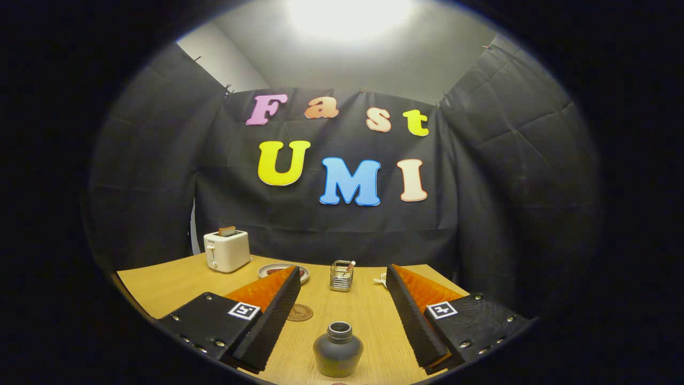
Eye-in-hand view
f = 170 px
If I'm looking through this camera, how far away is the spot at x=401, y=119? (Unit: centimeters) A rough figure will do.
Approximately 101 cm
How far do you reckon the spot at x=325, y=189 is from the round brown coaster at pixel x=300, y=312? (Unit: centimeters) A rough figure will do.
Approximately 71 cm
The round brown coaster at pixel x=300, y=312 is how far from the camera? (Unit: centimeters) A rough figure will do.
Approximately 36 cm
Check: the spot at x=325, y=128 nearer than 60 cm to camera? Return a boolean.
False
